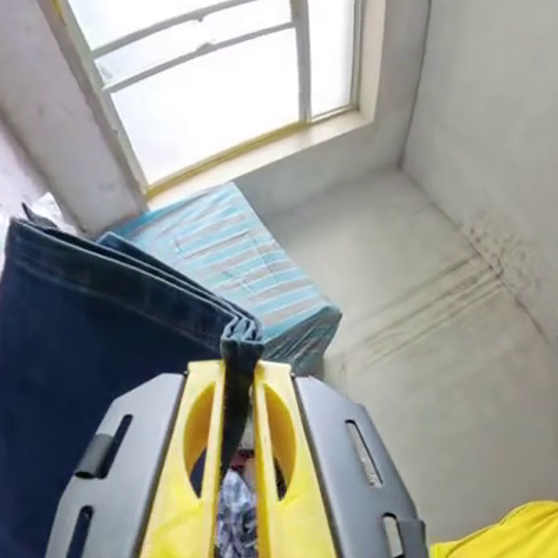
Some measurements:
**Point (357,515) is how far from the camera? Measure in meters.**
The depth is 0.068 m.

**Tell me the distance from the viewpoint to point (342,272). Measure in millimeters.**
Close to 2985 mm.

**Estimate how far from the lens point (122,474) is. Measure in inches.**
Looks like 2.8 in.

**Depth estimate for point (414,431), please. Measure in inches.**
It's about 92.0 in away.

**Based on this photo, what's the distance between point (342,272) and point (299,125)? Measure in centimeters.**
About 115.5 cm, straight-line.

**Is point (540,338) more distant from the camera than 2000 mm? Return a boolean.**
true

